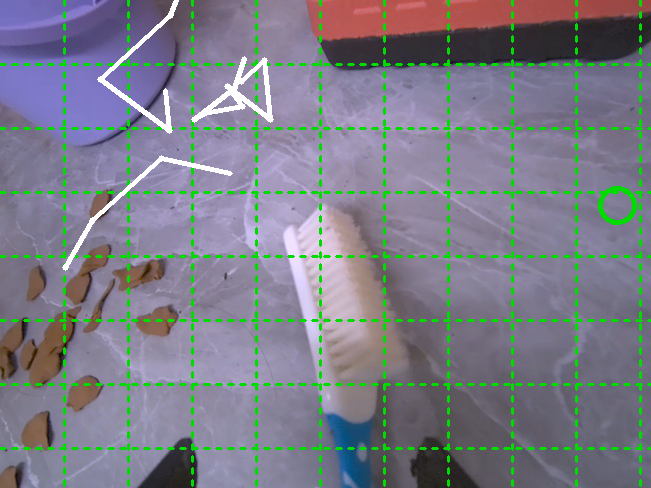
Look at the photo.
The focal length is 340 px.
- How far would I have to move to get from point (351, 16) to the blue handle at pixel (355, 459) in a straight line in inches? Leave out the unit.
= 8.8
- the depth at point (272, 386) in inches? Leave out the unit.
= 7.0
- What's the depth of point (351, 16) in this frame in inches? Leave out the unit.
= 8.5
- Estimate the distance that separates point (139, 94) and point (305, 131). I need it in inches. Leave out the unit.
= 7.1
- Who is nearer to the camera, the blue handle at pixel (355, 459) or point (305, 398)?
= blue handle at pixel (355, 459)
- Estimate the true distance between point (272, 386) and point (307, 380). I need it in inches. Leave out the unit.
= 0.8
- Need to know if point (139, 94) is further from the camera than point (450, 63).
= yes
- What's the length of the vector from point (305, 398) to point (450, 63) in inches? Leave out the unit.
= 8.3
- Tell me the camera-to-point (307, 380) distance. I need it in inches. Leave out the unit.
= 6.8
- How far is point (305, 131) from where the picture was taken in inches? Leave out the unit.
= 9.8
